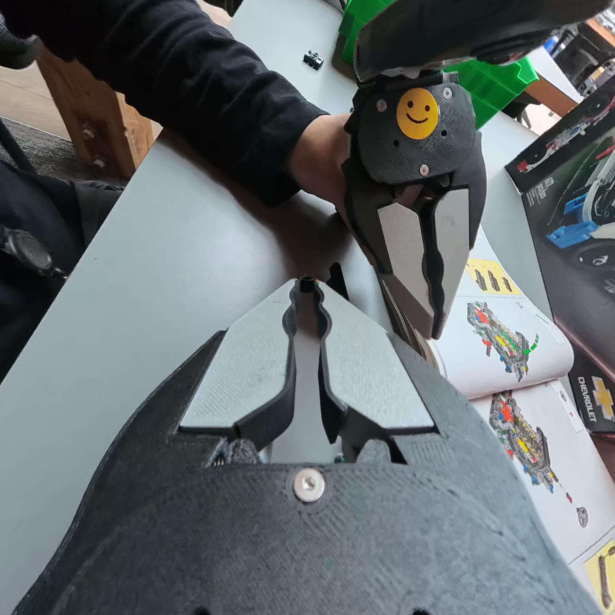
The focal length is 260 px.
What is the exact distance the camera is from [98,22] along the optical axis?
18.6 cm

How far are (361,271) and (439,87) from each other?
0.14 meters

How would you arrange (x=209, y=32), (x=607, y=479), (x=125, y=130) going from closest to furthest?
(x=209, y=32) → (x=607, y=479) → (x=125, y=130)

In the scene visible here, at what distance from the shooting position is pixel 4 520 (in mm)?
113

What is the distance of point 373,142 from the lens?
145mm

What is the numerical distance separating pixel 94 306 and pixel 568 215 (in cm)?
55.7

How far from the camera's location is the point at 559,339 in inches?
10.57

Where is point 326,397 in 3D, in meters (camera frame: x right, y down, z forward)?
(0.006, 0.026, 0.074)

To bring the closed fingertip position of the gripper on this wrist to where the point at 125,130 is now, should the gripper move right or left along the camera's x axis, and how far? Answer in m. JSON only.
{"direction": "left", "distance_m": 0.568}

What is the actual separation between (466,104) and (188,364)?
0.655 ft

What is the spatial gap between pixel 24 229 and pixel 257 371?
0.717 feet

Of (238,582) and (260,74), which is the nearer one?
(238,582)

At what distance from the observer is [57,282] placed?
7.54 inches

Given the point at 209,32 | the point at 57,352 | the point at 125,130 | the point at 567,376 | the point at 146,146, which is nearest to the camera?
the point at 57,352

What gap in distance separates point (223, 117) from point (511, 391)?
353 mm

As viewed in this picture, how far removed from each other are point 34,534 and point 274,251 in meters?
0.20

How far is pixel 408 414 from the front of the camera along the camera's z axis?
0.221 ft

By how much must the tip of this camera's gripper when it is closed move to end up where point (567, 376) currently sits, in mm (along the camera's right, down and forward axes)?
(298, 94, 143)

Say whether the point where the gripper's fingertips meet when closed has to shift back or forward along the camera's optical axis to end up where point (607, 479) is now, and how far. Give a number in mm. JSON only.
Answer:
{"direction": "forward", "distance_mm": 92}

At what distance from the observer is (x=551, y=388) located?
0.27 metres

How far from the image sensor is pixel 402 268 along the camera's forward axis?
16.7 cm

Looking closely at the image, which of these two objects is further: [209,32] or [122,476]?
[209,32]

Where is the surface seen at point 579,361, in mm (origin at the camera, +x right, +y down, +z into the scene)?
(309, 62, 293)

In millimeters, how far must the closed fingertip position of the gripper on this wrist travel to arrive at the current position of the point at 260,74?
176

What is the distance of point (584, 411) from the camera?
0.896 feet

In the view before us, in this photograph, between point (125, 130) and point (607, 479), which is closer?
point (607, 479)

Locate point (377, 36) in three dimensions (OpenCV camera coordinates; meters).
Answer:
(0.034, -0.131, 0.125)
